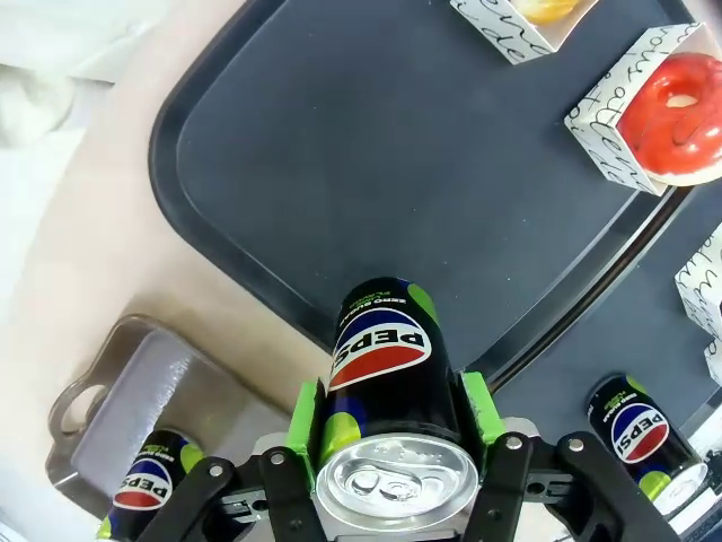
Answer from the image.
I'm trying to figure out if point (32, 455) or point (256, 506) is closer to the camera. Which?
Between point (32, 455) and point (256, 506), the one more in the foreground is point (256, 506).

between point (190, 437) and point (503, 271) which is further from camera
Given point (190, 437) and point (503, 271), the farther one from the lens is point (190, 437).

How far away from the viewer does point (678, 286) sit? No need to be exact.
The picture puts point (678, 286) at a depth of 25 centimetres.

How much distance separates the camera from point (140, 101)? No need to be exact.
From the lens, point (140, 101) is about 20 centimetres away.

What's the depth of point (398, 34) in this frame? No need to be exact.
Point (398, 34) lies at roughly 19 centimetres from the camera.

